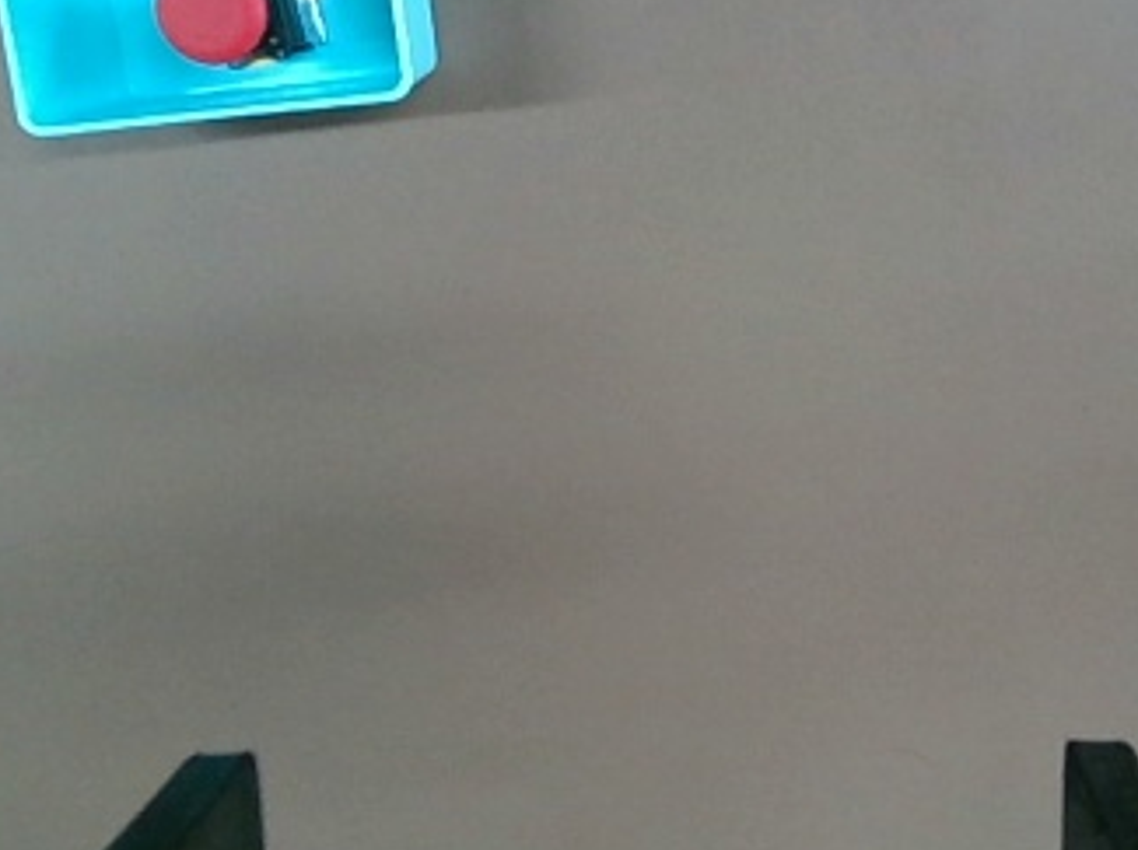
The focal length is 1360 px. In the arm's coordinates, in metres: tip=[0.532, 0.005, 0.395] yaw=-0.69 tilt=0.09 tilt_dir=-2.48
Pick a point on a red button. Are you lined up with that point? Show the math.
Red button: at (211, 8)
Going straight down, the gripper lands at: (751, 246)
Error right in the picture ≈ -0.184 m
Error up in the picture ≈ 0.100 m
Picture right, in the arm's axes = (cos(yaw), sin(yaw)) = (cos(-0.69), sin(-0.69)) = (0.771, -0.637)
Picture up, in the arm's axes = (-sin(yaw), cos(yaw)) = (0.637, 0.771)
Move = error right · picture right + error up · picture up = -0.184 · (0.771, -0.637) + 0.100 · (0.637, 0.771) = (-0.078, 0.194) m
New position = tip + move = (0.532, 0.005) + (-0.078, 0.194) = (0.454, 0.199) m
Length of the move = √((-0.078)² + 0.194²) = 0.209 m
Lined up (within 0.02 m)? 0.209 ≥ 0.02, so no
